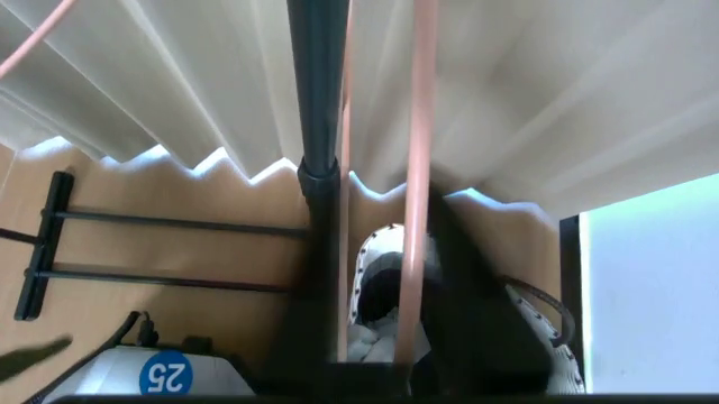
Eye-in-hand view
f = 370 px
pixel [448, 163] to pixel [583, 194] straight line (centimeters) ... 34
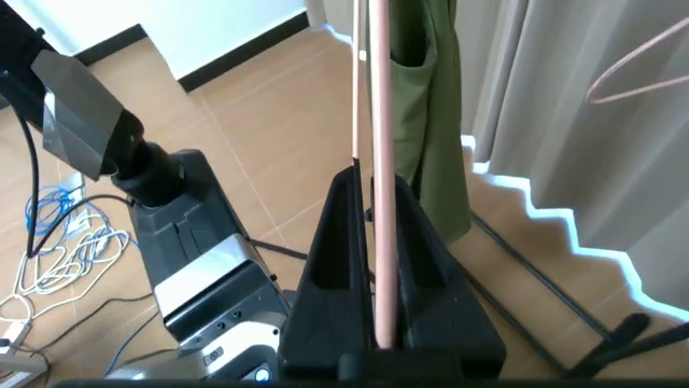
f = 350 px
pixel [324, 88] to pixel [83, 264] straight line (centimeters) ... 121
